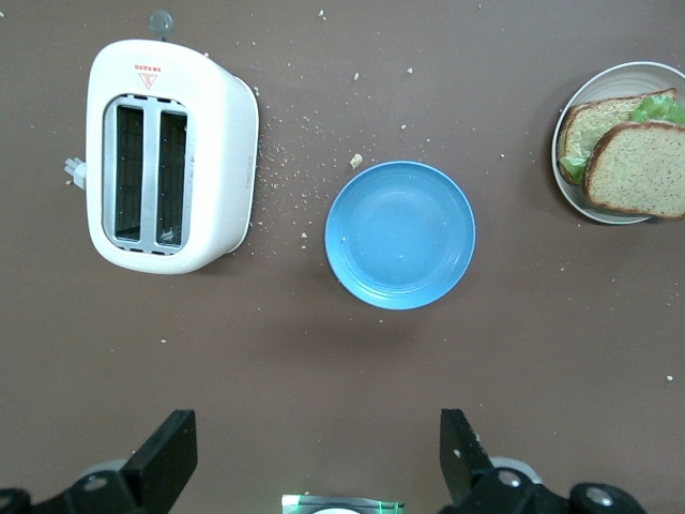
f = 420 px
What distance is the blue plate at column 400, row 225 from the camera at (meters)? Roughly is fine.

0.56m

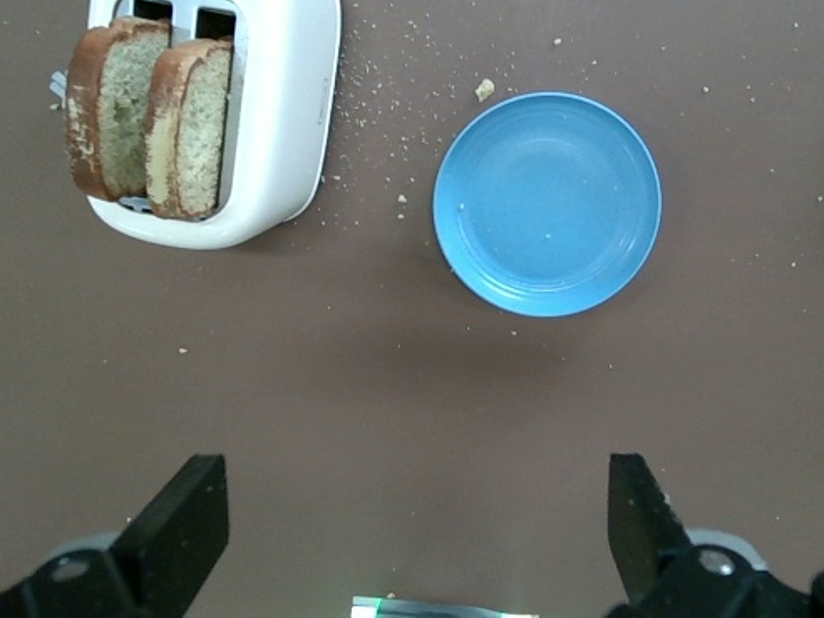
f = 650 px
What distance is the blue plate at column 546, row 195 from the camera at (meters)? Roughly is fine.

0.58m

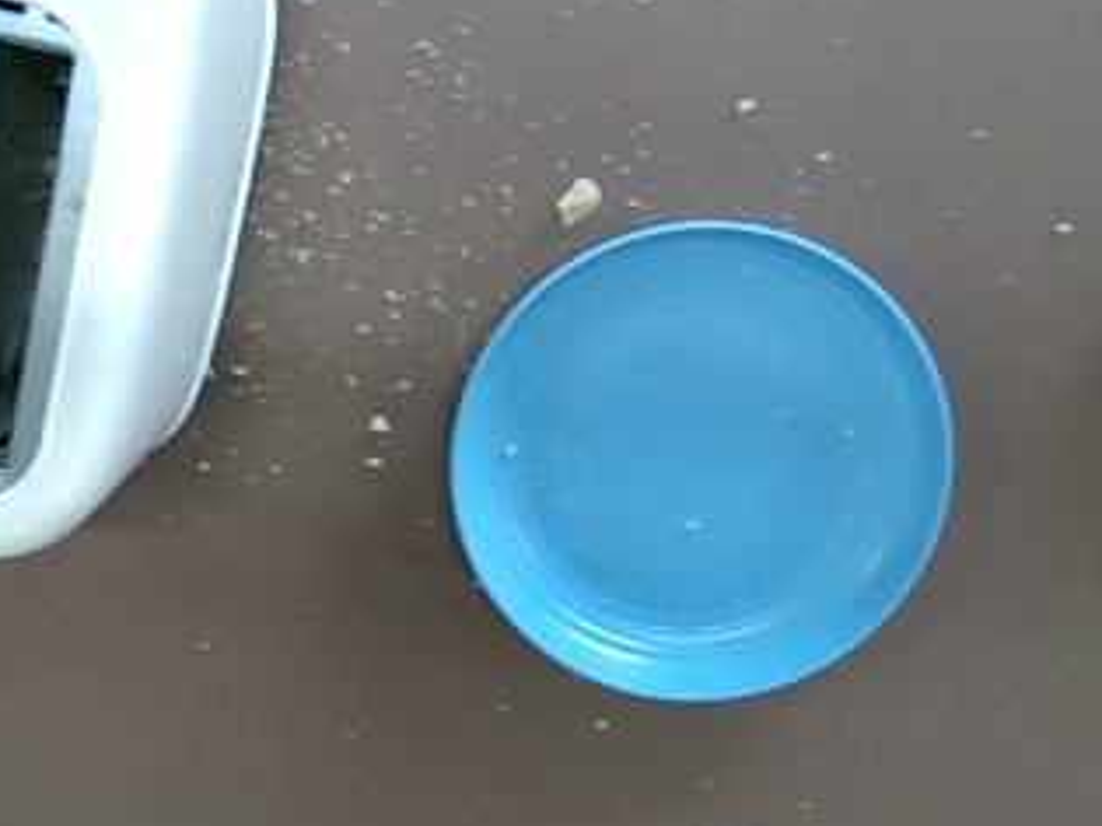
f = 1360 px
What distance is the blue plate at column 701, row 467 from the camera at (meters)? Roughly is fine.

0.56m

